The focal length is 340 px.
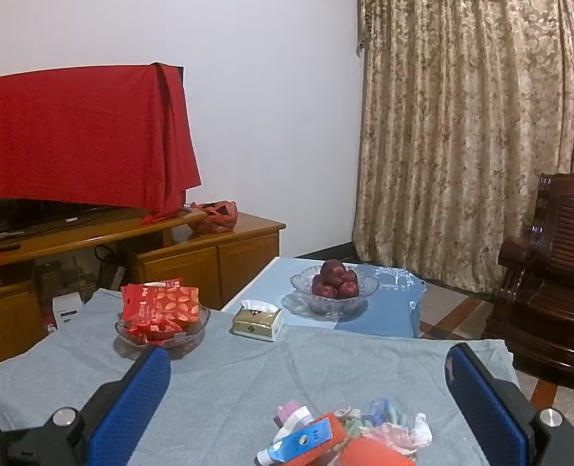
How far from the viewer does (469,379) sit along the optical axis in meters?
0.09

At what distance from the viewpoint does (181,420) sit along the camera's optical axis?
53.5 centimetres

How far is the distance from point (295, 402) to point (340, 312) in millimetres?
412

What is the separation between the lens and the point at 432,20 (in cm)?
209.7

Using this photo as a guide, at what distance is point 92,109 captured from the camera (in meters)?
1.14

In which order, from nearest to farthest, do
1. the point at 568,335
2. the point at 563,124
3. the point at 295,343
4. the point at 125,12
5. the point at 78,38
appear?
the point at 295,343, the point at 568,335, the point at 78,38, the point at 125,12, the point at 563,124

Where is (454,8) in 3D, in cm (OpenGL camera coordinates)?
(123.8, 176.7, -192.9)

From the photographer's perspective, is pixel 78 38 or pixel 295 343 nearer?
pixel 295 343

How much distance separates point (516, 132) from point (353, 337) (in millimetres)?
1929

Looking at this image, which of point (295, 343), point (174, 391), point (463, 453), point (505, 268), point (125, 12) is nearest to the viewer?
point (463, 453)

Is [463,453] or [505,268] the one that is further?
[505,268]

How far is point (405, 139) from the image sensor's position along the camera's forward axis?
2.46m

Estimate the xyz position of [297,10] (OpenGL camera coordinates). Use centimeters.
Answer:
(4.8, 161.7, -205.7)

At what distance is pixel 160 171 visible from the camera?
1.32m

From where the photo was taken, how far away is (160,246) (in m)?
1.40

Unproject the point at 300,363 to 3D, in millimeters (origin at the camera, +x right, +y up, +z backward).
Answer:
(27, -294, -721)

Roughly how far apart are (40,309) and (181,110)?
40.26 inches

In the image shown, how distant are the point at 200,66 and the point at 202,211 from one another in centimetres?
86.2

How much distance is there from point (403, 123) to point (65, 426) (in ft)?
8.98

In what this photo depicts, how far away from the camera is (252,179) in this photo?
6.842ft

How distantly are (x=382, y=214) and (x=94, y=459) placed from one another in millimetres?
2758

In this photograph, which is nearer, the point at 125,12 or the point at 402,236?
the point at 125,12

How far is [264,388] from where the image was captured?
636 mm
